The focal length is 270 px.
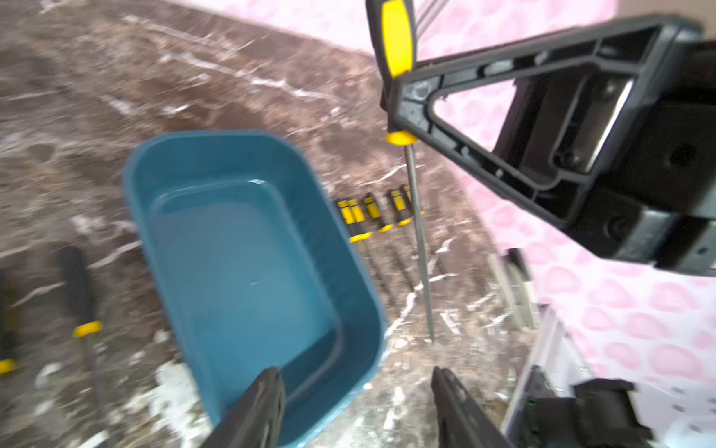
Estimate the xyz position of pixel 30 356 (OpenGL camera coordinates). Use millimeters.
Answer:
(-213, -80, -175)

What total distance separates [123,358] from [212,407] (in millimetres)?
89

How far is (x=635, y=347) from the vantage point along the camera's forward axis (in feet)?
1.945

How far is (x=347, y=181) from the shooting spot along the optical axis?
431 mm

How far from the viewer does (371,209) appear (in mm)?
431

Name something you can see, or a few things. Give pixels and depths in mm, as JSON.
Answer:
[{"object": "dark teal plastic storage box", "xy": [245, 272], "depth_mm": 276}, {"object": "marble desk", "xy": [226, 67], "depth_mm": 385}]

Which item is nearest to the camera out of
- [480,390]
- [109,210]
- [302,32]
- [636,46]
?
[636,46]

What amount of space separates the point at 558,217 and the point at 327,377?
0.247 metres

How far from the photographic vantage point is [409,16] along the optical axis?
0.307 ft

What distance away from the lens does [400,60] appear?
0.099 meters

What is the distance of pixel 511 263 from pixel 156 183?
23.34 inches

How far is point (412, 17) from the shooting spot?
3.73 inches

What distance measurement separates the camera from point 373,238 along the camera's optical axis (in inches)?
16.18

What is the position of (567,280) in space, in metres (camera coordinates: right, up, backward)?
(0.493, -0.124, -0.650)

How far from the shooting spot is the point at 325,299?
314mm

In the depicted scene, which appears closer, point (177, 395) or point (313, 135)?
point (177, 395)

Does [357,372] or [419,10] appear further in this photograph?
[419,10]

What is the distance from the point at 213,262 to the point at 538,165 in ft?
0.869
